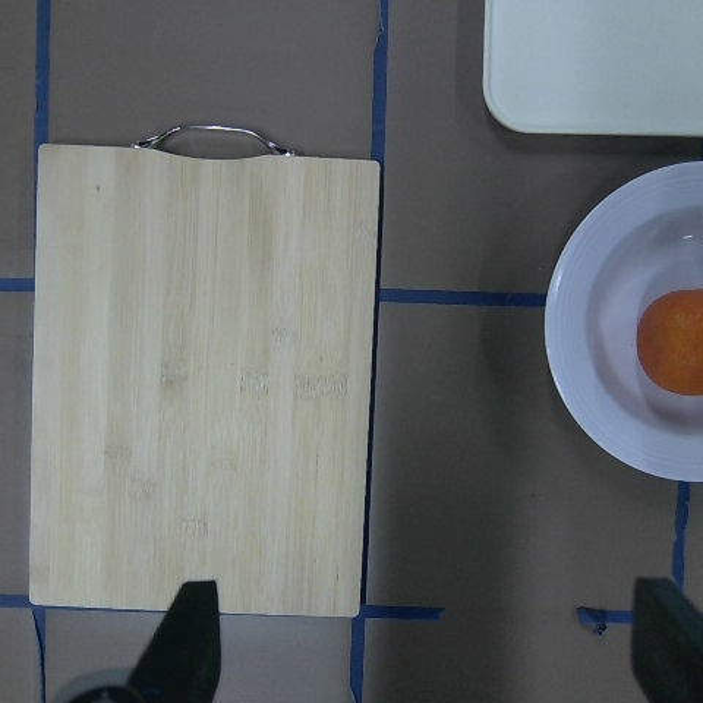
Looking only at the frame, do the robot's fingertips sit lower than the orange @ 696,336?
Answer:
Yes
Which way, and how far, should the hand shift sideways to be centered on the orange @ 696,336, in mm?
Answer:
Right 199 millimetres
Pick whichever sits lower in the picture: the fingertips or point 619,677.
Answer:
Point 619,677
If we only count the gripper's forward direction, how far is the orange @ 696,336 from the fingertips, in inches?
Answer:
11.0 inches
